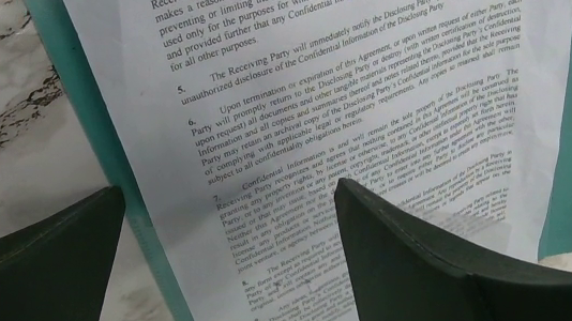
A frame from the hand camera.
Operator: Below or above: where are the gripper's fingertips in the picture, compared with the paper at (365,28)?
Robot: Below
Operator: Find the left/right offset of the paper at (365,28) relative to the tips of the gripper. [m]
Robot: Right 0.056 meters
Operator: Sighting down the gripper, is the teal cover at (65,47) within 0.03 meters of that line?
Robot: No
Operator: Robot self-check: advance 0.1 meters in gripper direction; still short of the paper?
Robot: No
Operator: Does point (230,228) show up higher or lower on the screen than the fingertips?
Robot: Lower
